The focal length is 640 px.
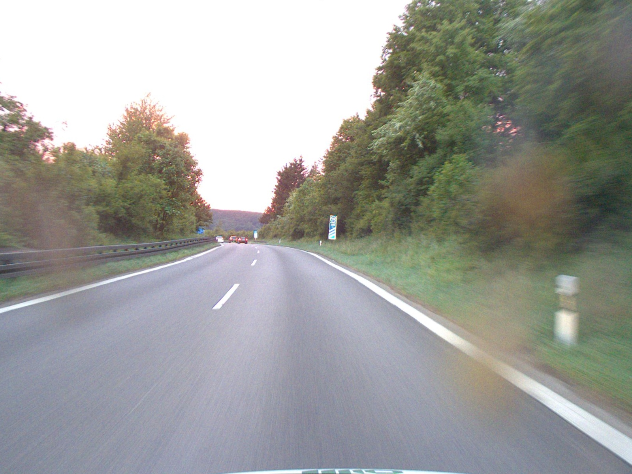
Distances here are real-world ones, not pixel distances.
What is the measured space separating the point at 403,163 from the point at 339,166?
25.9 m

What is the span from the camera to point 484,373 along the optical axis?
7086 millimetres

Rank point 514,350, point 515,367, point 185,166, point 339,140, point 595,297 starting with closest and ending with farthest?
point 515,367 < point 514,350 < point 595,297 < point 185,166 < point 339,140

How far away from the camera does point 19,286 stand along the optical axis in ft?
48.5

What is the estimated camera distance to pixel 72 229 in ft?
101

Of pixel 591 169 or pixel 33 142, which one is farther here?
pixel 33 142

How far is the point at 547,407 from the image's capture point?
5729 millimetres

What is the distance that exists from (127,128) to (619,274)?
65746mm

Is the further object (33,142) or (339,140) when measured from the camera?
(339,140)

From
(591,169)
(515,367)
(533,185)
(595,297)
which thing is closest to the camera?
(515,367)

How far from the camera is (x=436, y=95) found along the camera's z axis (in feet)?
126

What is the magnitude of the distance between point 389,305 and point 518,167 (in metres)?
7.36

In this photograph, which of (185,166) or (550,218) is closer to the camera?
(550,218)

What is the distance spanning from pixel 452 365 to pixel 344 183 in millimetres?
58215

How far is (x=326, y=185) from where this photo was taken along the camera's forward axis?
75799 millimetres

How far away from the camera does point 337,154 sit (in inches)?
2937

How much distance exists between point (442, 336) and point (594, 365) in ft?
10.1

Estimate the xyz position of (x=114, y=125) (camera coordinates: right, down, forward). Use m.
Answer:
(-23.04, -12.13, 73.02)

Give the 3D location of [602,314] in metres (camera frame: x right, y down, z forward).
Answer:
(4.20, 1.08, 9.33)

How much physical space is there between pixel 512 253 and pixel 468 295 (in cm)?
500

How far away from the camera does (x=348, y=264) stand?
29.5m

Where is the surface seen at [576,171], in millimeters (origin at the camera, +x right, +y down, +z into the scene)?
(6457, -1541, 15750)

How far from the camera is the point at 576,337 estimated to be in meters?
8.85
